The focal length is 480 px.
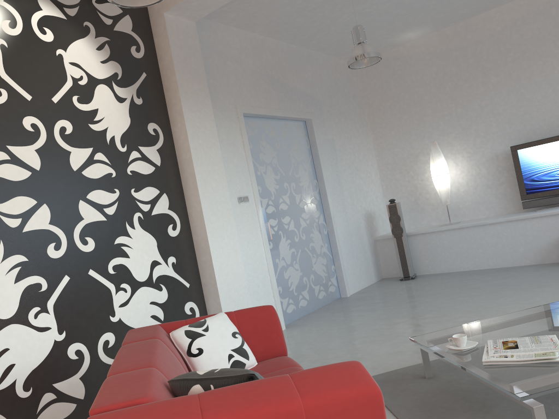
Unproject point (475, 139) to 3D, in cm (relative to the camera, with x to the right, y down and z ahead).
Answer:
(286, -101, 706)

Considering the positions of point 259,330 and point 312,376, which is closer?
point 312,376

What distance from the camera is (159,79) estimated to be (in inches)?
180

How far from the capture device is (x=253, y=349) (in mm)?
2968

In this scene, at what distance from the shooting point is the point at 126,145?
164 inches

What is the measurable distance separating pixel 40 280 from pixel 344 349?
97.4 inches

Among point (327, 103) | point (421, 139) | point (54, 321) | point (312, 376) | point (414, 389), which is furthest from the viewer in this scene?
point (421, 139)

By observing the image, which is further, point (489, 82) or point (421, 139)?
point (421, 139)

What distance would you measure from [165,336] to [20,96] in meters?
2.11

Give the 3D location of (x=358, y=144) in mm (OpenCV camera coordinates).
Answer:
(1239, -1024, 7602)

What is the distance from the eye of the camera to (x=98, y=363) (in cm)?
363

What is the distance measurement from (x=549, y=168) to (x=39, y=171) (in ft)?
19.6

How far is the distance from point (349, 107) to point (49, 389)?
5.77 meters

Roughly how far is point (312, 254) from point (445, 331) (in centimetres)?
320

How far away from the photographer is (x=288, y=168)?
616 centimetres

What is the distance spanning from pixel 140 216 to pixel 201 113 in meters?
1.20

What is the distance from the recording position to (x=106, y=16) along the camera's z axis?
166 inches

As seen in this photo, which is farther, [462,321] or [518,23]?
[518,23]

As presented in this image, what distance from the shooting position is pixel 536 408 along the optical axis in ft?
6.62

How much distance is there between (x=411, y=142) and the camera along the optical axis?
7.63 metres

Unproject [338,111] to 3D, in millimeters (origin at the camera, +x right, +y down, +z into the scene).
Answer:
(890, -1473, 7276)

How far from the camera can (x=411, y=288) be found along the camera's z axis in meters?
6.24

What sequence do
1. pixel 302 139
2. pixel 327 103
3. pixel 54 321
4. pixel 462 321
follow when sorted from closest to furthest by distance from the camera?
pixel 54 321 → pixel 462 321 → pixel 302 139 → pixel 327 103
